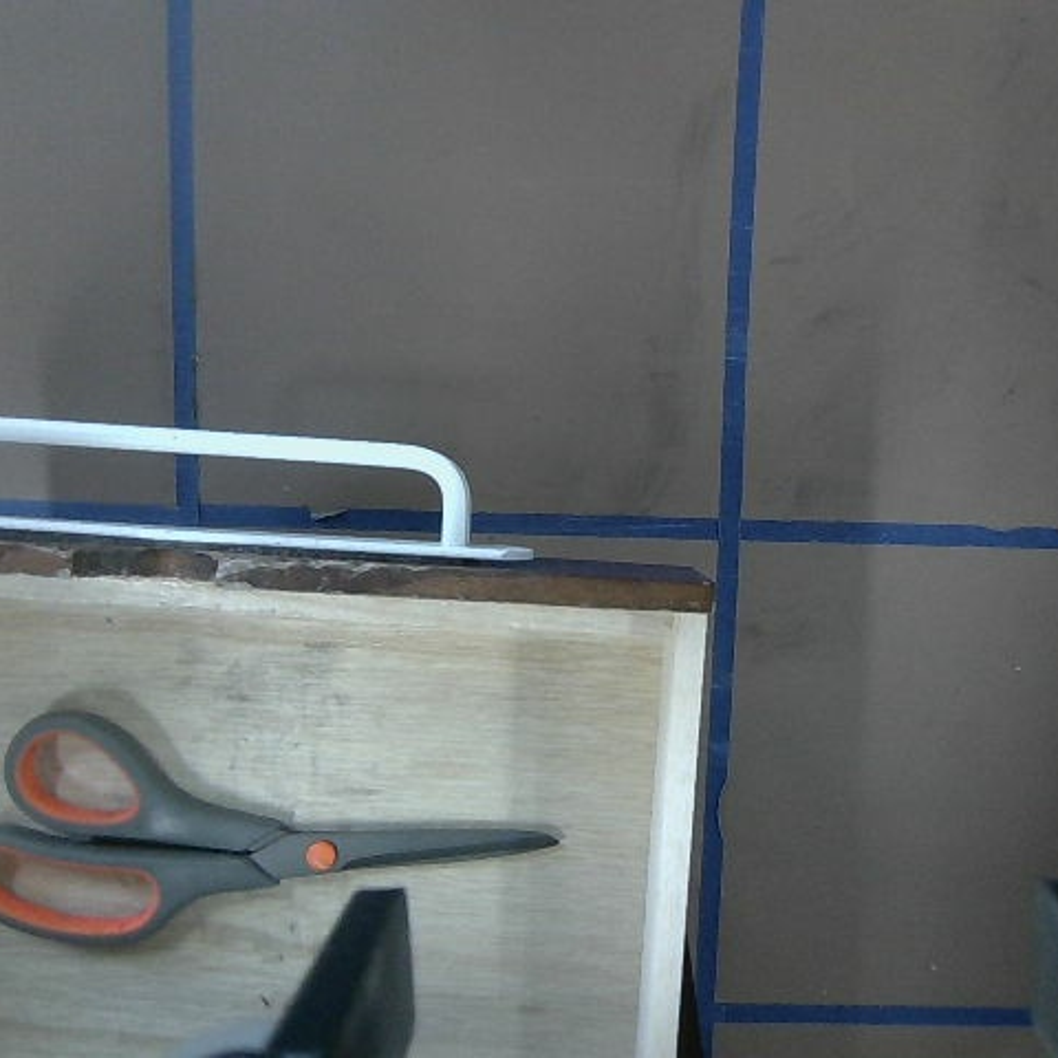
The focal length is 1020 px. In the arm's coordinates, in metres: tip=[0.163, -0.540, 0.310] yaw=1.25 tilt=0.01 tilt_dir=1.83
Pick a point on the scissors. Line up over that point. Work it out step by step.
Scissors: at (150, 847)
Where the gripper would land: (672, 676)
Gap right in the image ≈ -0.178 m
Gap up in the image ≈ -0.063 m
Image right, in the arm's axes = (cos(yaw), sin(yaw)) = (cos(1.25), sin(1.25)) = (0.315, 0.949)
Image up, in the arm's axes = (-sin(yaw), cos(yaw)) = (-0.949, 0.315)
Move = gap right * image right + gap up * image up = -0.178 * (0.315, 0.949) + (-0.063) * (-0.949, 0.315) = (0.004, -0.189) m
Target = tip + move = (0.163, -0.540) + (0.004, -0.189) = (0.167, -0.729) m
Length of the move = sqrt(0.004^2 + (-0.189)^2) = 0.189 m
Already lined up (within 0.02 m)? 0.189 >= 0.02, so no
